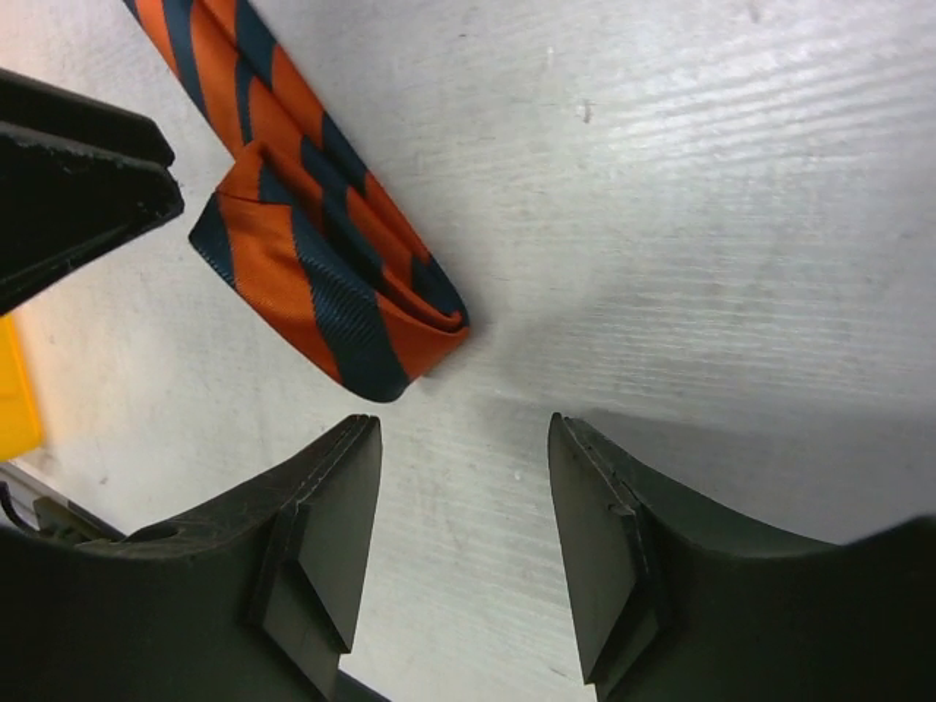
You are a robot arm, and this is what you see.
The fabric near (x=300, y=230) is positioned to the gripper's left.
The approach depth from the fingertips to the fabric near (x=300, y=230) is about 35 millimetres.
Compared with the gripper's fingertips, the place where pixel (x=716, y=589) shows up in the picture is lower.
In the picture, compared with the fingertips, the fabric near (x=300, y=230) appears higher.
